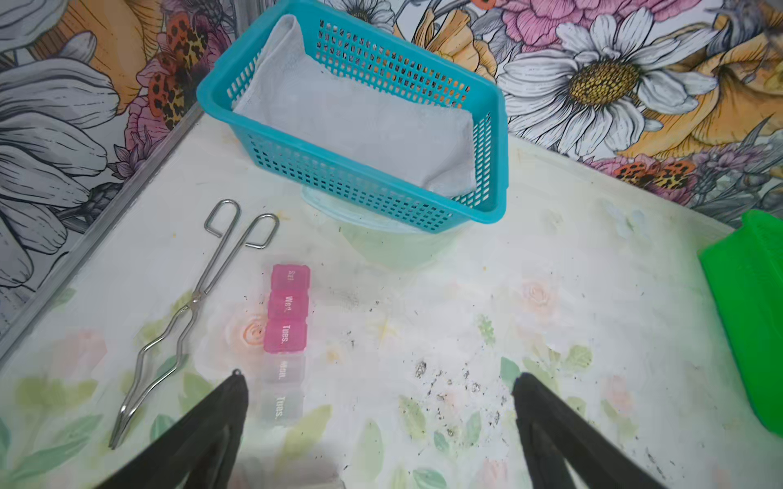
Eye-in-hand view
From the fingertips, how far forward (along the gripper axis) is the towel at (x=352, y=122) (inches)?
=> around 14.1 inches
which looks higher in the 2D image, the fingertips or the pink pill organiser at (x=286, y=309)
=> the pink pill organiser at (x=286, y=309)
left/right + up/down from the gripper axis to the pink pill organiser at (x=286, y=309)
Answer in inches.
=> left 3.8 inches, down 4.0 inches
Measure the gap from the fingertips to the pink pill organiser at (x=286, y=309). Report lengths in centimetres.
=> around 21.4 centimetres
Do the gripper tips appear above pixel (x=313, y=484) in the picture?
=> yes
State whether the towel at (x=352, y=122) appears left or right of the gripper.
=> left
